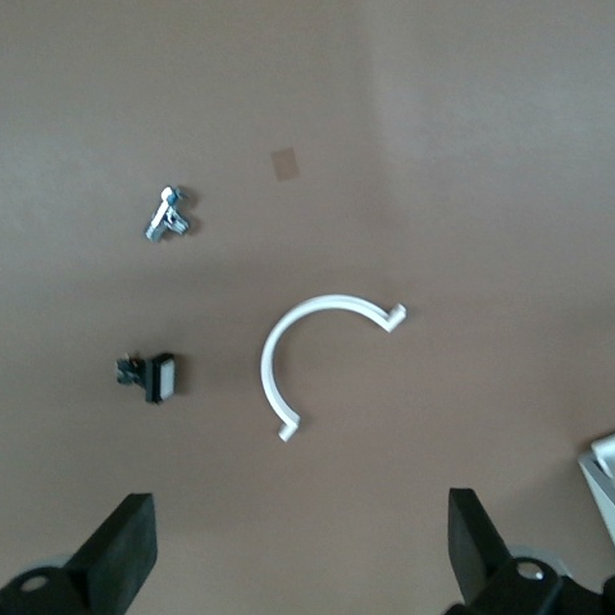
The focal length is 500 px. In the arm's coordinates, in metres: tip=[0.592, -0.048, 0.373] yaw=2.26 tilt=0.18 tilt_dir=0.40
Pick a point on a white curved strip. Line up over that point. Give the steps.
White curved strip: at (387, 320)
Going straight down, the gripper lands at: (343, 280)
Error right in the image ≈ 0.045 m
Error up in the image ≈ -0.040 m
Image right, in the arm's axes = (cos(yaw), sin(yaw)) = (cos(2.26), sin(2.26)) = (-0.636, 0.772)
Image up, in the arm's axes = (-sin(yaw), cos(yaw)) = (-0.772, -0.636)
Move = error right × image right + error up × image up = 0.045 × (-0.636, 0.772) + (-0.040) × (-0.772, -0.636) = (0.002, 0.060) m
Target = tip + move = (0.592, -0.048) + (0.002, 0.060) = (0.594, 0.012) m
Distance to move = √(0.002² + 0.060²) = 0.060 m
Lined up before the move (within 0.02 m)? 0.060 ≥ 0.02, so no
